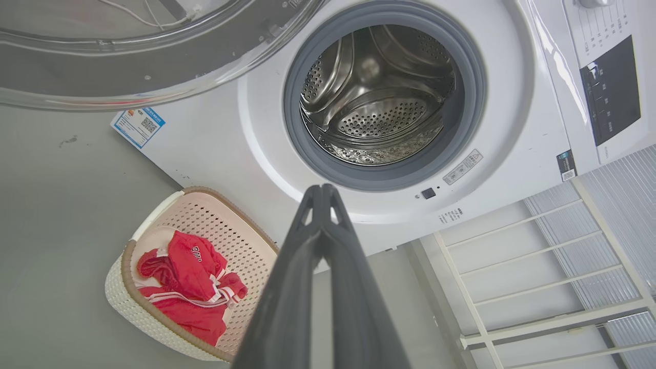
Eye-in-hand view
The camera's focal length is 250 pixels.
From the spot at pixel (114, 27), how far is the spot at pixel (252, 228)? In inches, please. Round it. Somewhere around 17 in.
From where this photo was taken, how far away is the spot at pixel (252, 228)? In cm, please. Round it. Maybe 56 cm.
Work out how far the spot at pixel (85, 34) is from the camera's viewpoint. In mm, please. I'd say 212 mm.
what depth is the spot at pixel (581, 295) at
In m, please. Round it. The camera is 1.37 m from the spot at pixel (581, 295).
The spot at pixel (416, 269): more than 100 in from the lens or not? No
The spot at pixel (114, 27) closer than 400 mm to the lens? Yes
